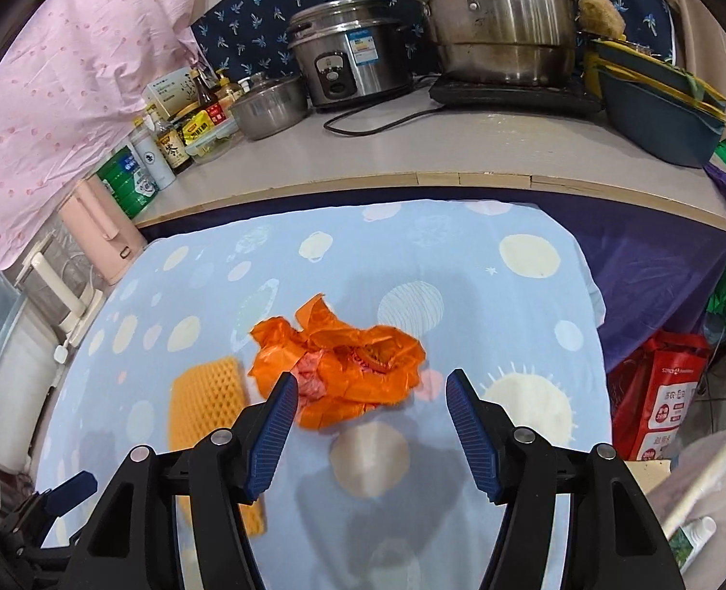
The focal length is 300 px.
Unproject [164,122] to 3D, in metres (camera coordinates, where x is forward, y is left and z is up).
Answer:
(0.622, 0.584, 0.507)

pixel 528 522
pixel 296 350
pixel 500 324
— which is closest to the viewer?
pixel 528 522

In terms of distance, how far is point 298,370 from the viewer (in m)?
0.16

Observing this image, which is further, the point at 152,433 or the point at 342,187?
the point at 342,187

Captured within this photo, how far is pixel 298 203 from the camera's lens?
36.0 cm

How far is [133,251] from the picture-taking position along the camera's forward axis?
0.53 meters

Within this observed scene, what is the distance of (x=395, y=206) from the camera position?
0.30 meters

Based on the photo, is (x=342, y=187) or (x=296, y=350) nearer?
(x=296, y=350)

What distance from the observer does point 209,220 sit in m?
0.44

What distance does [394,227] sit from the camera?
0.28m

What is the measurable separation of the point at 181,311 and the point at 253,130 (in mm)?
493

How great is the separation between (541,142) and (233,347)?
39.6 centimetres

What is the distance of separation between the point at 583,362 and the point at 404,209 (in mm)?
218

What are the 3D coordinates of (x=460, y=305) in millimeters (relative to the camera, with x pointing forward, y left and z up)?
(202, -68, -7)

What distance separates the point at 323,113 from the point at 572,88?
20.59 inches

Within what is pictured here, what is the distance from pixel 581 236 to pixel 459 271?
0.27 metres

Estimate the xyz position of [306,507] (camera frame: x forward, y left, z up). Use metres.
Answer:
(0.140, 0.034, -0.123)

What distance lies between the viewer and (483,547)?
0.10 metres

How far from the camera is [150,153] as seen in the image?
591 millimetres

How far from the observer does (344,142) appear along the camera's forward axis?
0.40 metres

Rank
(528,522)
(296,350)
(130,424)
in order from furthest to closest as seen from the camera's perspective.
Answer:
(130,424), (296,350), (528,522)

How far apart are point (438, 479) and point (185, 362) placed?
235 millimetres
